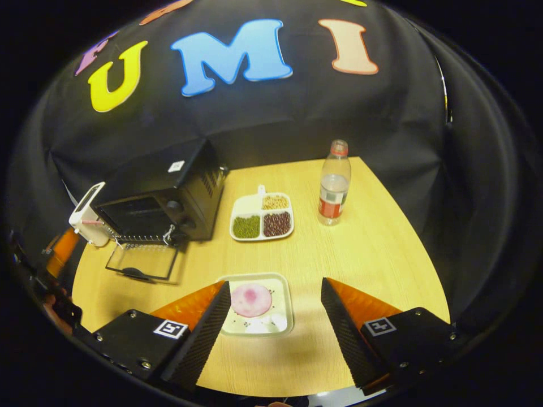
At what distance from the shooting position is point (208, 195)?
16.54 inches

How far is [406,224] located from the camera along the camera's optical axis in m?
0.345

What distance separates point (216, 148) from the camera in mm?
525

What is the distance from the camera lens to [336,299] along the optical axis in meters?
0.102

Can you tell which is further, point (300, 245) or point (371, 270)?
point (300, 245)

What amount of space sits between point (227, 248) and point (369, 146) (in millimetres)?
554

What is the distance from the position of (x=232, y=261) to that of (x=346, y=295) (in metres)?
0.293

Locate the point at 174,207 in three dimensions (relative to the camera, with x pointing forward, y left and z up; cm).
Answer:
(30.7, 18.4, -0.7)

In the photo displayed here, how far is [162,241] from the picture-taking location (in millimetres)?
367

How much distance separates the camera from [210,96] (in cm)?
39.3

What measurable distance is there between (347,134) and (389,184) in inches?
11.16

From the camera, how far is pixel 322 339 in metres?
0.202

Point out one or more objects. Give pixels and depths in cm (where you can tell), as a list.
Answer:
- small pale tray (283,316): 24.8 cm
- oven (159,200): 29.9 cm
- water bottle (334,183)

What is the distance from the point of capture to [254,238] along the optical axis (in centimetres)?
37.5

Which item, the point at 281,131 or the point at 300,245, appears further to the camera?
the point at 281,131

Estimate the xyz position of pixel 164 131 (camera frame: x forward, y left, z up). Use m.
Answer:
(0.453, 0.334, 0.256)

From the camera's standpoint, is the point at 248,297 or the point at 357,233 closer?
the point at 248,297

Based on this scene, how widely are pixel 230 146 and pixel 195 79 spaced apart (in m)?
0.266
